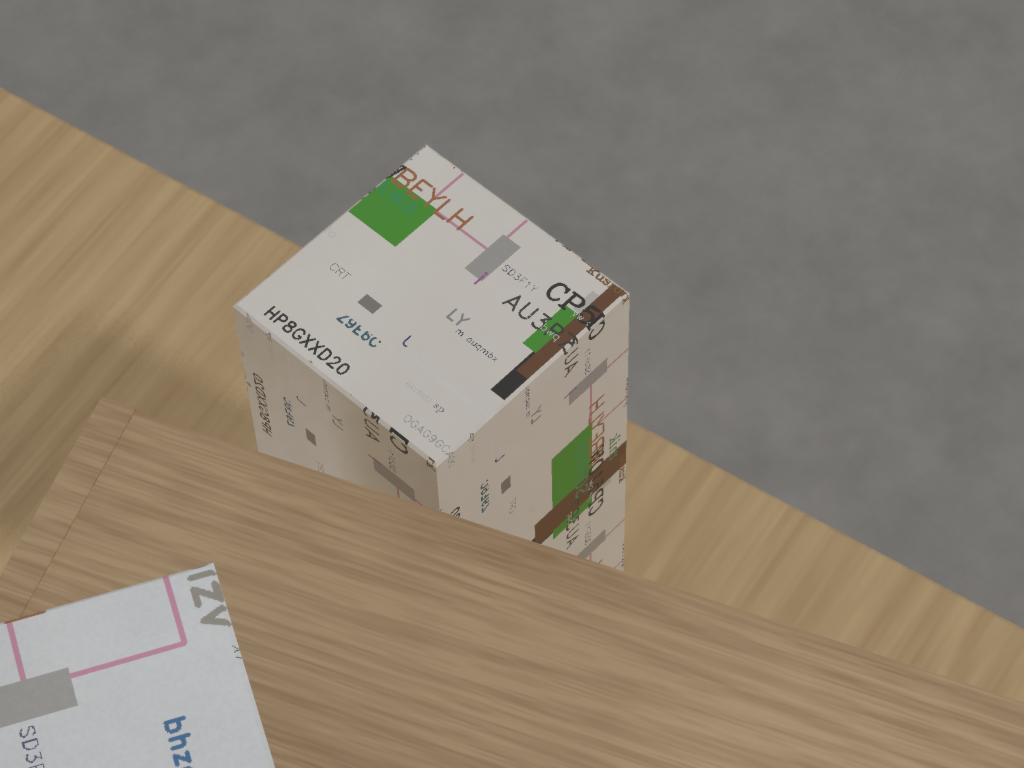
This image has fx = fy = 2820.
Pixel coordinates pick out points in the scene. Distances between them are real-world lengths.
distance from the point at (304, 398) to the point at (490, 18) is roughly 1.48 m
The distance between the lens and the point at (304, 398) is 0.68 m.
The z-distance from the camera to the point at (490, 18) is 2.13 m.
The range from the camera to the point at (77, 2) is 2.15 m.
